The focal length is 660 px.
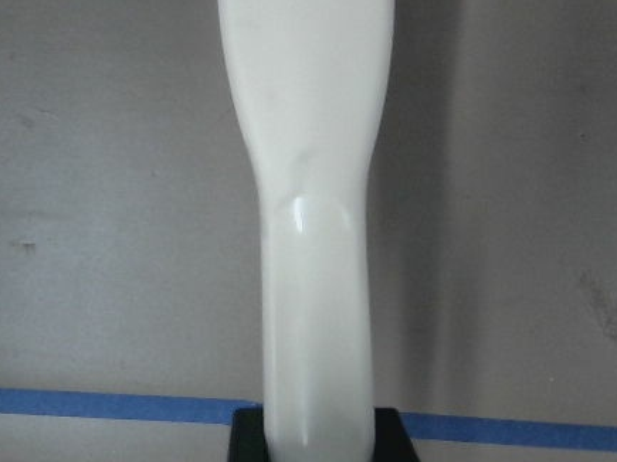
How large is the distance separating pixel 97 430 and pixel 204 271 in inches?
2.89

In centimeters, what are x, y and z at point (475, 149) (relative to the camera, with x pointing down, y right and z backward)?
(-2.8, 5.8, -23.2)

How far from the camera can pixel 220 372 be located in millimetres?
242

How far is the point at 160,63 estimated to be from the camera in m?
0.22

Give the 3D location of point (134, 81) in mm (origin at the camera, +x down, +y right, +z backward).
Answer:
(-52, -60, -223)

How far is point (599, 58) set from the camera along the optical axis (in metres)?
0.23

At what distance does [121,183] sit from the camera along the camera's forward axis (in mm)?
229

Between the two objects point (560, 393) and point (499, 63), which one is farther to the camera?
point (560, 393)

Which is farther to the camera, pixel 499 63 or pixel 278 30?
pixel 499 63

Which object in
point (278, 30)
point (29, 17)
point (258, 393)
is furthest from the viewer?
point (258, 393)

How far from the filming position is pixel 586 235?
23.9 centimetres

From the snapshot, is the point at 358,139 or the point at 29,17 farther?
the point at 29,17

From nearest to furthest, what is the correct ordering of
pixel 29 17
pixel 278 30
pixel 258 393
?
pixel 278 30 < pixel 29 17 < pixel 258 393

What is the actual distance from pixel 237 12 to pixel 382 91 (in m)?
0.04

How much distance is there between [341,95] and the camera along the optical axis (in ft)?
0.49

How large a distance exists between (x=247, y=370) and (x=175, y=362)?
0.087 ft

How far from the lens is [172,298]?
0.24 m

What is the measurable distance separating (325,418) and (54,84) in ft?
0.49

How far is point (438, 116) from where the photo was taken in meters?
0.23

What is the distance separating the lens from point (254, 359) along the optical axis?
241 millimetres

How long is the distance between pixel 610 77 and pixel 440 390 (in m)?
0.12

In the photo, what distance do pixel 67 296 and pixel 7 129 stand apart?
6.3 centimetres

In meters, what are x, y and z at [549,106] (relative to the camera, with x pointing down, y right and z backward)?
(-0.043, 0.082, -0.231)
